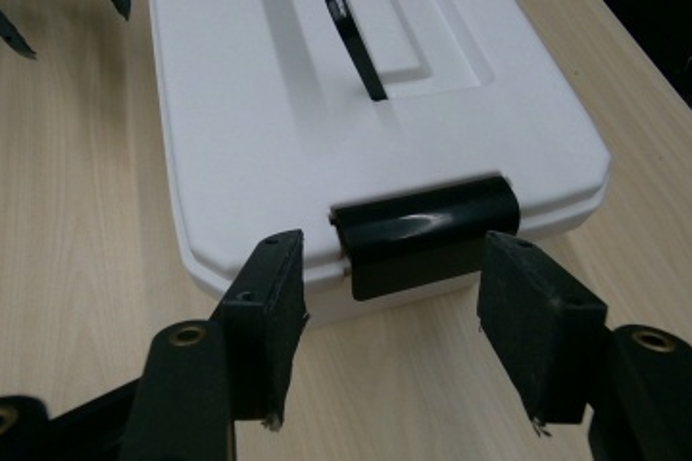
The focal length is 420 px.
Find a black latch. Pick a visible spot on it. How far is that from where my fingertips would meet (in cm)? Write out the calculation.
Where the fingertips would meet: at (384, 254), depth ≈ 11.2 cm
Black latch: at (412, 235), depth ≈ 15.1 cm
Ahead = object depth − fingertip depth = 15.1 − 11.2 = 3.9 cm
Right of the fingertips ≈ 1.3 cm
Down from the fingertips ≈ -0.5 cm
Total distance = √(ahead² + right² + down²) = √(3.9² + 1.3² + (-0.5)²) = 4.1 cm
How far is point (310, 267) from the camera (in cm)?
15.0
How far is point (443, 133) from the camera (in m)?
0.17
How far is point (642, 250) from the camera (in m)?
0.32
